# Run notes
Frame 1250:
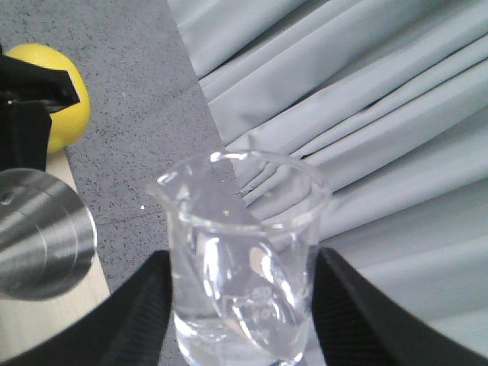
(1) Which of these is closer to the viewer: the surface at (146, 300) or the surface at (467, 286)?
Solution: surface at (146, 300)
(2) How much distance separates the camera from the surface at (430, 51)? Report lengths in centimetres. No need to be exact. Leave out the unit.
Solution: 47
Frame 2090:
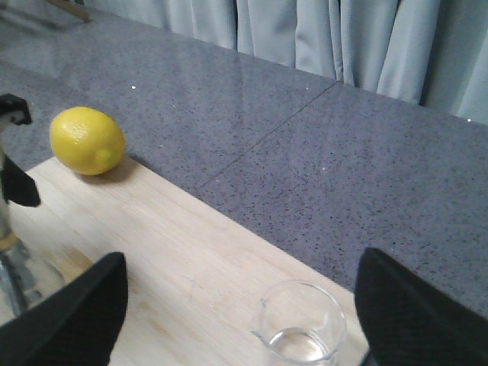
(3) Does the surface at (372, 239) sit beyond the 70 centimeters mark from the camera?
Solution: No.
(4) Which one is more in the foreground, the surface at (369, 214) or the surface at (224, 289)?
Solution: surface at (224, 289)
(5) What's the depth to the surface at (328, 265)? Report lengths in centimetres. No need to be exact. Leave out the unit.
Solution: 32
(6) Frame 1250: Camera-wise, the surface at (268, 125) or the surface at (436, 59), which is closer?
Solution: surface at (436, 59)
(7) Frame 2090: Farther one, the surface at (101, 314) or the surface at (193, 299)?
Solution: surface at (193, 299)
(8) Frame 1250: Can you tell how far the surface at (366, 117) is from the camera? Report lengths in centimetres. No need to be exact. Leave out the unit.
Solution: 51
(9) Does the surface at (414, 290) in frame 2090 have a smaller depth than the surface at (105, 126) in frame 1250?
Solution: Yes.
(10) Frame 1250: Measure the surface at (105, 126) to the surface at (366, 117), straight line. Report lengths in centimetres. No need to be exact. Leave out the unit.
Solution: 34
